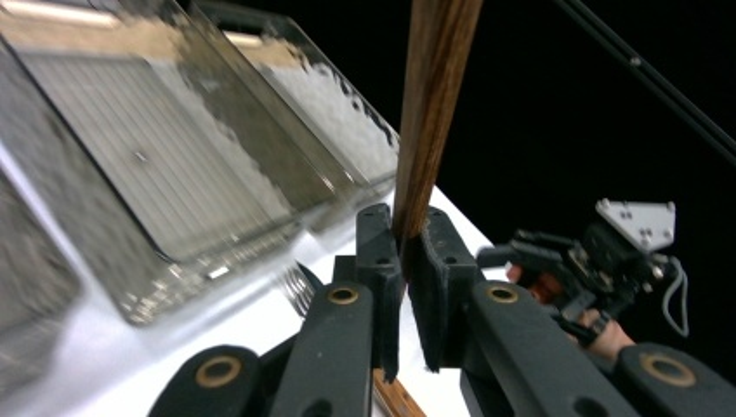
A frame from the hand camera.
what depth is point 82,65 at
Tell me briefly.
Close to 33.3 centimeters.
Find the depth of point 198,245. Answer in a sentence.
The depth is 29.0 centimeters.
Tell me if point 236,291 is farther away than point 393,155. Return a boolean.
False
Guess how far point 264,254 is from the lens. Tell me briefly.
29.4 centimeters, roughly.
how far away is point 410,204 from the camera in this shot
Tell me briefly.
8.3 centimeters.
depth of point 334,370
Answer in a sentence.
That's 5.3 centimeters.
